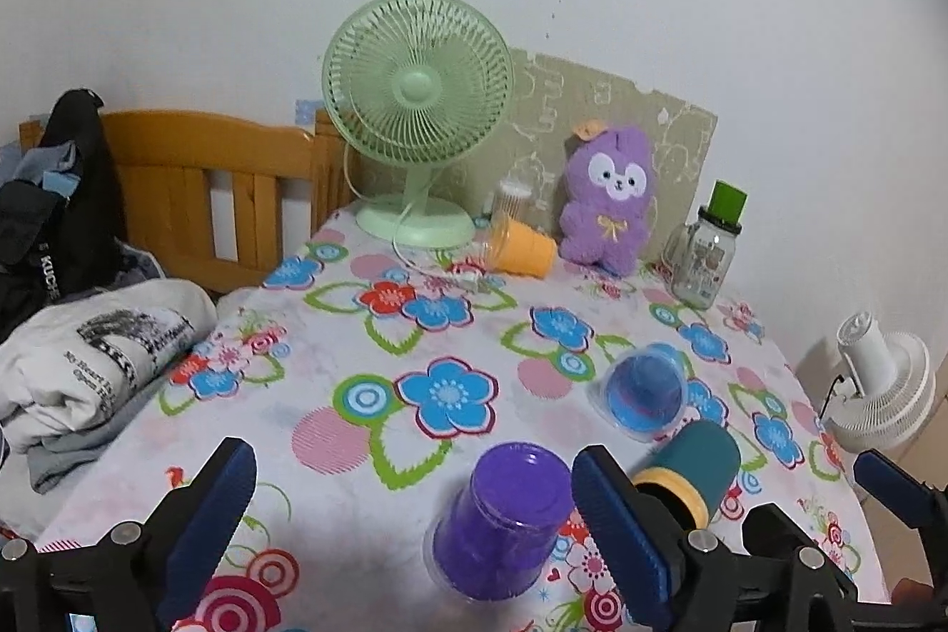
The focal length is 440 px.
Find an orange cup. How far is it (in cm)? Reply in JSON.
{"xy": [522, 252], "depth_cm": 51.1}
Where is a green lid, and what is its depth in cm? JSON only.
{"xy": [729, 200], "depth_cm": 46.8}
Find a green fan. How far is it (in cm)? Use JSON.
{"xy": [415, 71], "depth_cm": 41.1}
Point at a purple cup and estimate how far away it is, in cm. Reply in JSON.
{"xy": [495, 538], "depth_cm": 18.2}
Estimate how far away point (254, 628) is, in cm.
17.9
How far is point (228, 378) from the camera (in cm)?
33.2
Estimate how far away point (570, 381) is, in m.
0.382
